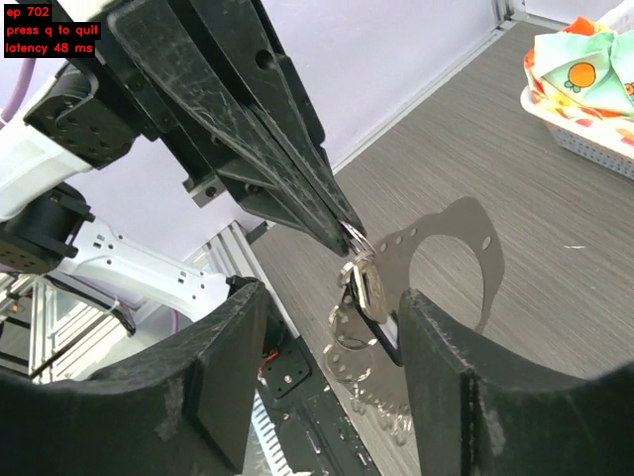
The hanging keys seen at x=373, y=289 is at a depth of 16.6 cm.
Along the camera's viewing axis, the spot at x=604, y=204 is 55.0 cm out.
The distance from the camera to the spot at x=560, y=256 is 54.3 cm.
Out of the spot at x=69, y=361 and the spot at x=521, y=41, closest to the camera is the spot at x=521, y=41.
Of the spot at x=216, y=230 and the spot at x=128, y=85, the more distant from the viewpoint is the spot at x=216, y=230.
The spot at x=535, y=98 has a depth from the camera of 56.9 cm.
